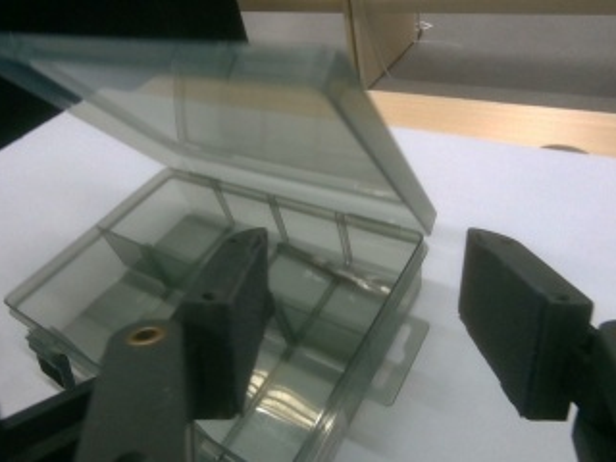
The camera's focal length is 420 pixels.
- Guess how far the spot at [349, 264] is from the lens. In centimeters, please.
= 25.8
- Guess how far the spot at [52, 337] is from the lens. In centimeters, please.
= 22.4
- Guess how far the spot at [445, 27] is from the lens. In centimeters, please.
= 217.1
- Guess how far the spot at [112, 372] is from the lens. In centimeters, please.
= 6.1
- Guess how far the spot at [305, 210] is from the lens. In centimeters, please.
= 25.5
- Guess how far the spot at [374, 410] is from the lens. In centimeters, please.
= 19.6
